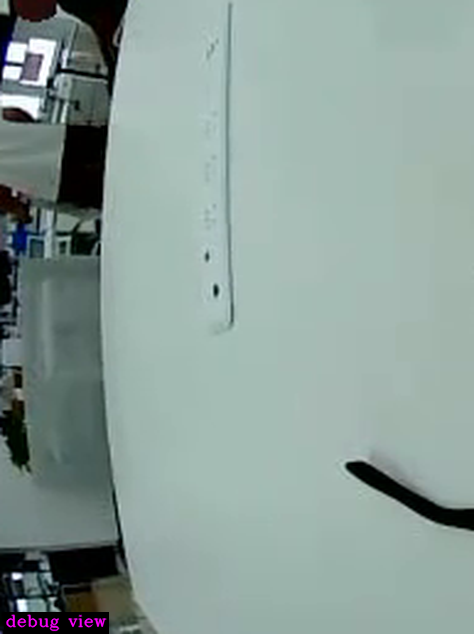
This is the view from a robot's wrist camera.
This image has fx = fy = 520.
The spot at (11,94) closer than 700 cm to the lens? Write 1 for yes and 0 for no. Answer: 1
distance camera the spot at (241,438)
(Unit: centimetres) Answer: 37.1 cm
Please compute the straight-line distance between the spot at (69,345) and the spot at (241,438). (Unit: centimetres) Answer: 71.8 cm
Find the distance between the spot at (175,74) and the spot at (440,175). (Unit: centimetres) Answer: 47.0 cm
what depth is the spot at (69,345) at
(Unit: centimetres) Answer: 100.3 cm
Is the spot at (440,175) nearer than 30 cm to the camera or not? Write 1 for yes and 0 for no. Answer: 1
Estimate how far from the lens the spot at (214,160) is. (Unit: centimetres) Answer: 42.2 cm
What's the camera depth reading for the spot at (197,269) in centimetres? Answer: 45.2 cm
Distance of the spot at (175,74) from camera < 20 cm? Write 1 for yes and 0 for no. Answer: 0
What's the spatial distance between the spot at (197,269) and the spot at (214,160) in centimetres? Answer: 9.4 cm
